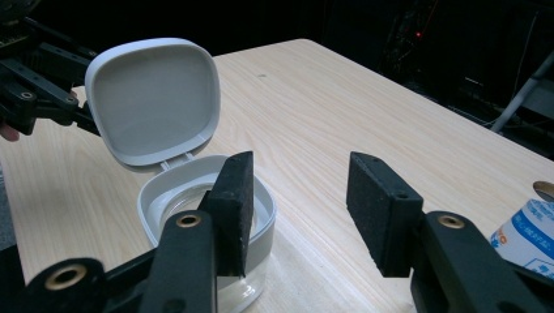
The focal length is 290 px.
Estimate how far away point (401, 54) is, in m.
1.84
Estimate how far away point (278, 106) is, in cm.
44.6
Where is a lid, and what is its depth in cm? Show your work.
Position in the image: (153, 82)
Edge pixels: (96, 121), (216, 73)
Span in the image = √((216 − 96)² + (121 − 73)²) = 129 px
Actual span ≈ 7.4 cm
Depth = focal length × actual span / span in the image = 290 × 7.4 / 129 = 16.6 cm
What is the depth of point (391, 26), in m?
1.44
